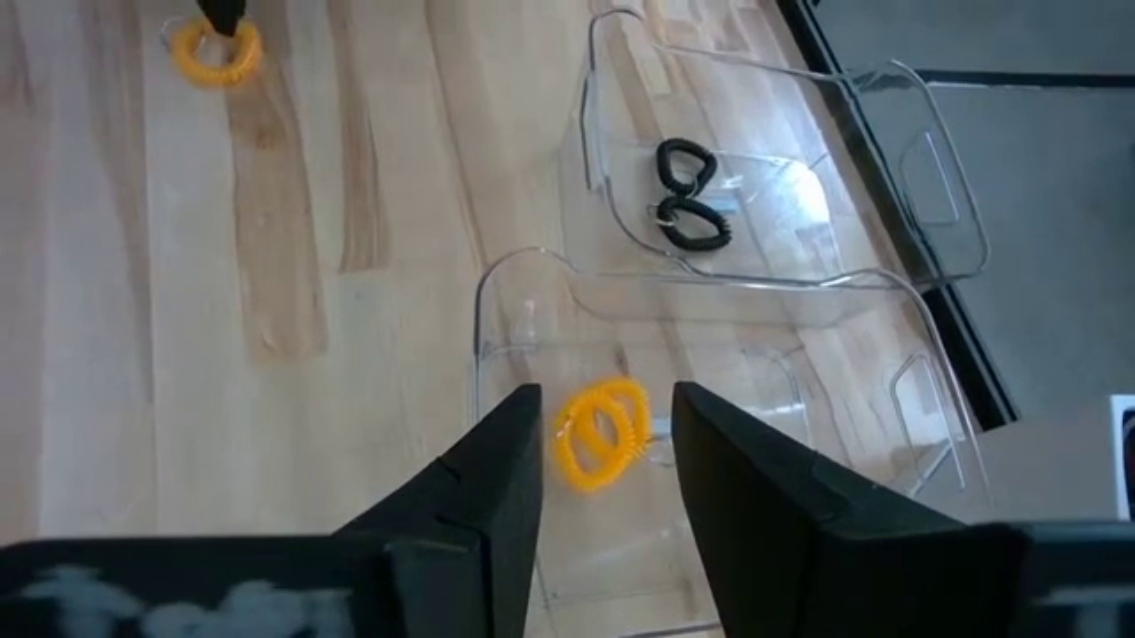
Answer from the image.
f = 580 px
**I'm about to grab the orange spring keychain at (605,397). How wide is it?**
~49 mm.

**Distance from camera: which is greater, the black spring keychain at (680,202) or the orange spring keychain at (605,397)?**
The black spring keychain.

